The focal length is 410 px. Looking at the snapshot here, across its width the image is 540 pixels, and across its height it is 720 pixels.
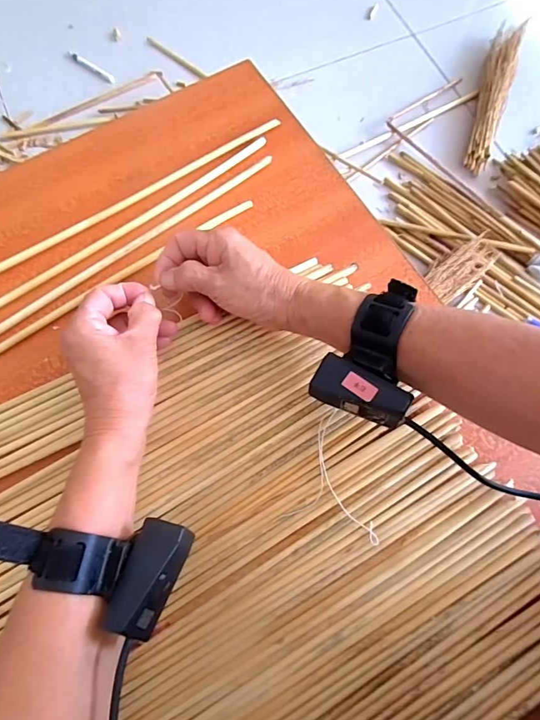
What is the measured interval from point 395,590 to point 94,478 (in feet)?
0.822

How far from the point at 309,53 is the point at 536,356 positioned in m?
0.853

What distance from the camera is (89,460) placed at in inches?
11.15

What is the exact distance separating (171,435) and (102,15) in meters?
0.966

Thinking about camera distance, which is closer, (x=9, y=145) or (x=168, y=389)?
(x=168, y=389)

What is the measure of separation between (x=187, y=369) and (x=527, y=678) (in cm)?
37.1

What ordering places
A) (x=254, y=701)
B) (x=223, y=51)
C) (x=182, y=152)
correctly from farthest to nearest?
(x=223, y=51) > (x=182, y=152) > (x=254, y=701)

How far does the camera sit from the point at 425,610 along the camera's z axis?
31.9 cm

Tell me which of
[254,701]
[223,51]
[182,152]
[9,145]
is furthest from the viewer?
[223,51]

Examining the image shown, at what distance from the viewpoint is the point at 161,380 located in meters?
0.374

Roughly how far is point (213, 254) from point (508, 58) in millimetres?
787

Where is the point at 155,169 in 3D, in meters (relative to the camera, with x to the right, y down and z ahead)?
(-0.128, -0.211, 0.464)

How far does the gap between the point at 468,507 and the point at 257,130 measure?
0.443 metres

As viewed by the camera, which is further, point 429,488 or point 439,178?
point 439,178

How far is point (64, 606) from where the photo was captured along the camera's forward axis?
0.793ft

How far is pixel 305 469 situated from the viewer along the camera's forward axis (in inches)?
13.82

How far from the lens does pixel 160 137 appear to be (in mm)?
473

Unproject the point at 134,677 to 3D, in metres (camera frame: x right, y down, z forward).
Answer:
(-0.105, 0.247, 0.302)

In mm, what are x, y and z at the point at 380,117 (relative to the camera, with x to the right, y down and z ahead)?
(203, -443, 781)

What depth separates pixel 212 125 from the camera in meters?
0.478

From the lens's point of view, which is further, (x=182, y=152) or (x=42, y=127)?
(x=42, y=127)

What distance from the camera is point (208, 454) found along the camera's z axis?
355 mm

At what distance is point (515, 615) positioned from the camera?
1.050 feet
